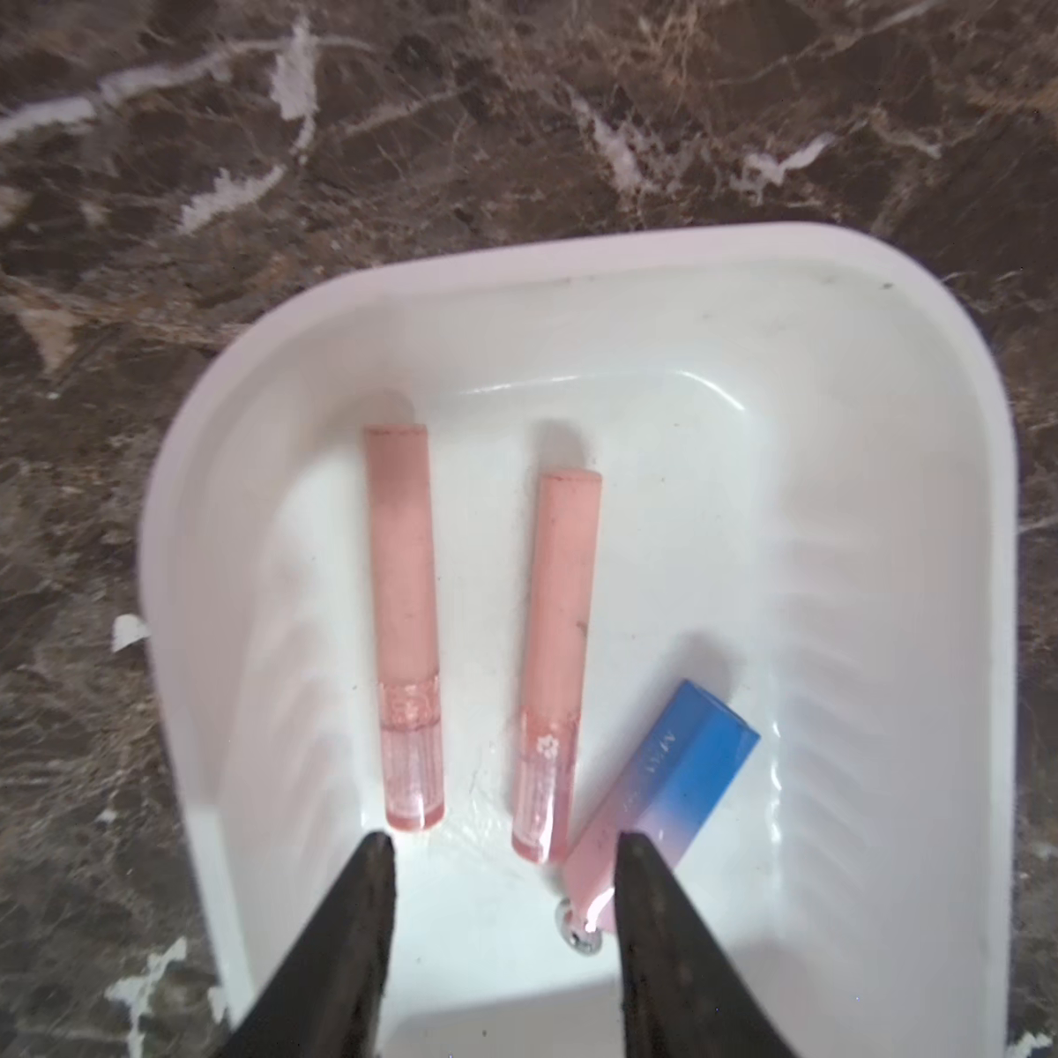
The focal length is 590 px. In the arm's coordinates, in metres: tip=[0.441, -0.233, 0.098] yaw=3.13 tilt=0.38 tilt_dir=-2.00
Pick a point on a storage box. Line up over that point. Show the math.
Storage box: at (595, 253)
Where the gripper would land: (463, 676)
Gap right in the image: about 0.018 m
Gap up in the image: about 0.092 m
Image right, in the arm's axes = (cos(yaw), sin(yaw)) = (cos(3.13), sin(3.13)) = (-1.000, 0.012)
Image up, in the arm's axes = (-sin(yaw), cos(yaw)) = (-0.012, -1.000)
Move = gap right * image right + gap up * image up = 0.018 * (-1.000, 0.012) + 0.092 * (-0.012, -1.000) = (-0.019, -0.092) m
Target = tip + move = (0.441, -0.233) + (-0.019, -0.092) = (0.422, -0.325) m
Distance to move = sqrt((-0.019)^2 + (-0.092)^2) = 0.094 m
Lined up before the move (within 0.02 m)? 0.094 >= 0.02, so no
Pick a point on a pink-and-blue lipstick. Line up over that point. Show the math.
Pink-and-blue lipstick: at (678, 771)
Where the gripper would land: (463, 676)
Gap right in the image: about 0.059 m
Gap up in the image: about -0.022 m
Image right, in the arm's axes = (cos(yaw), sin(yaw)) = (cos(3.13), sin(3.13)) = (-1.000, 0.012)
Image up, in the arm's axes = (-sin(yaw), cos(yaw)) = (-0.012, -1.000)
Move = gap right * image right + gap up * image up = 0.059 * (-1.000, 0.012) + (-0.022) * (-0.012, -1.000) = (-0.059, 0.023) m
Target = tip + move = (0.441, -0.233) + (-0.059, 0.023) = (0.382, -0.210) m
Distance to move = sqrt((-0.059)^2 + 0.023^2) = 0.063 m
Lined up before the move (within 0.02 m)? 0.063 >= 0.02, so no
